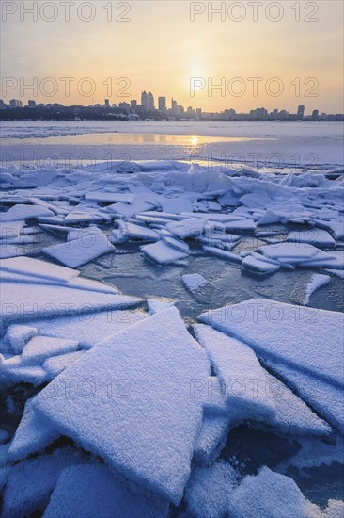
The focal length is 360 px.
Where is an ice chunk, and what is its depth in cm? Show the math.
Location: (136, 402)
Endpoints: (134, 479), (138, 323)
Apparent size = √((138 − 134)² + (479 − 323)²) = 156 px
True size ≈ 50.0 cm
Depth = focal length × true size / apparent size = 360 × 50.0 / 156 = 115.4 cm
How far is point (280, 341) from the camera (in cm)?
157.1
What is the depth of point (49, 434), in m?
1.09
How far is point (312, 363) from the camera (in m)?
1.43
